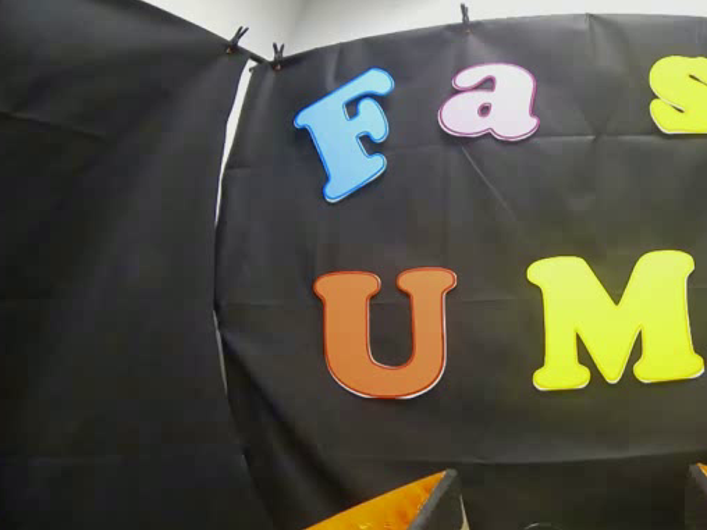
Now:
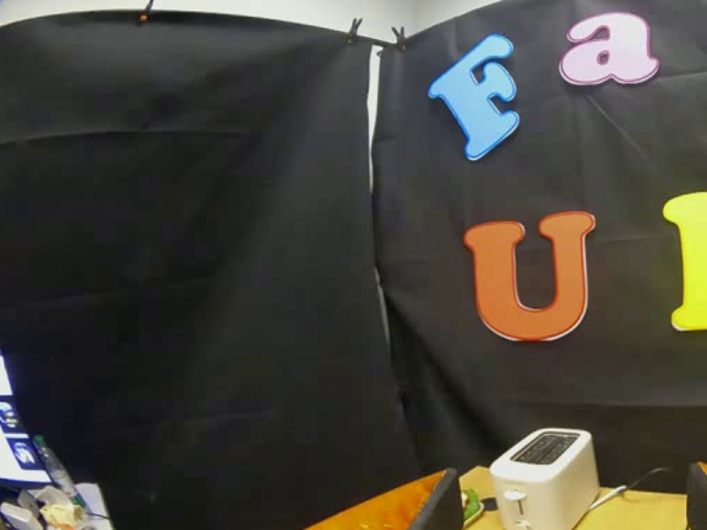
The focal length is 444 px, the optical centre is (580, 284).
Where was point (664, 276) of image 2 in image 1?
[525, 337]
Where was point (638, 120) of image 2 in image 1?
[509, 178]
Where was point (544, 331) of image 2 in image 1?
[400, 389]
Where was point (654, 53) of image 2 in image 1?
[536, 111]
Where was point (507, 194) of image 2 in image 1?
[364, 242]
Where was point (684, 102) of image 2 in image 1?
[557, 165]
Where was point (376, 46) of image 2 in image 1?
[251, 61]
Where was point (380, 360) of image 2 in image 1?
[223, 414]
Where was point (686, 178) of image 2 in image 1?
[552, 241]
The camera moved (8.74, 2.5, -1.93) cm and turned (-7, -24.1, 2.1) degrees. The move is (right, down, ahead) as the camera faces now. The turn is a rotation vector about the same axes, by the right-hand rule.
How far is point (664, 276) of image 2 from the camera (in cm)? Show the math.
Match in image 1: (525, 337)
Lens distortion: too large to triangulate
Depth ≈ 83.2 cm
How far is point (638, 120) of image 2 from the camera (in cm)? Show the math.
Match in image 1: (509, 178)
Lens distortion: too large to triangulate
Depth ≈ 83.0 cm
